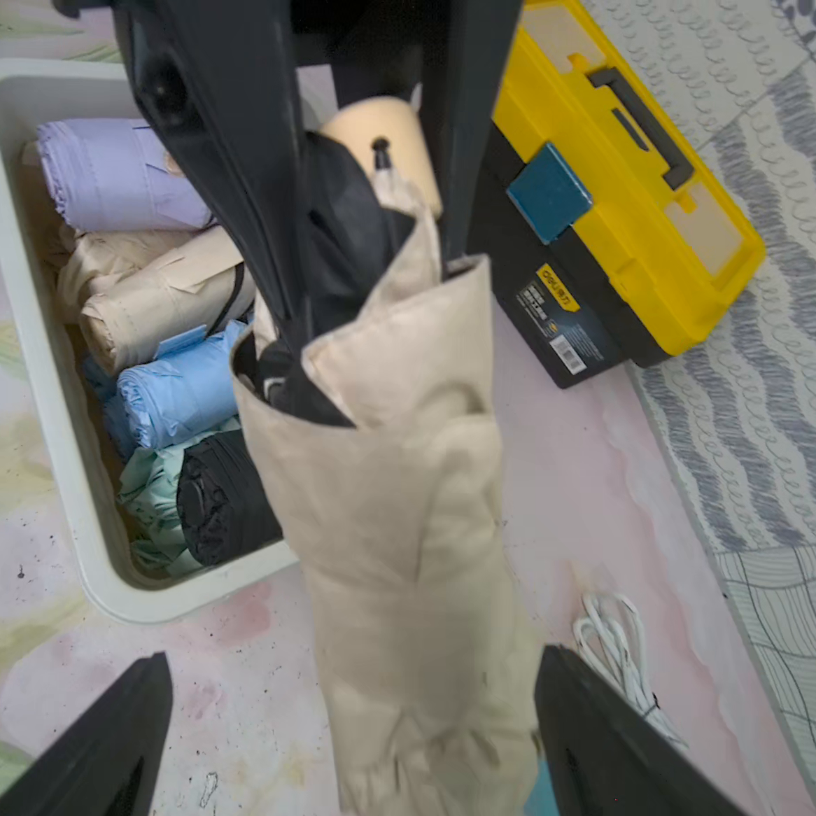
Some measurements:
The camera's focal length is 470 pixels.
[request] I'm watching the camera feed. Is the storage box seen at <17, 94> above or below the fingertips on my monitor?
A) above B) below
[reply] A
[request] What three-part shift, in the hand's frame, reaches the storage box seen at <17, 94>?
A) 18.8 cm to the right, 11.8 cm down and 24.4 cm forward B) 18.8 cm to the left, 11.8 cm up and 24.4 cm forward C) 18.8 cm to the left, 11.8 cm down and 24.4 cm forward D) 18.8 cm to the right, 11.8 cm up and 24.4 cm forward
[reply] B
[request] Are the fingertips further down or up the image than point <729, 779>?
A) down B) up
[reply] B
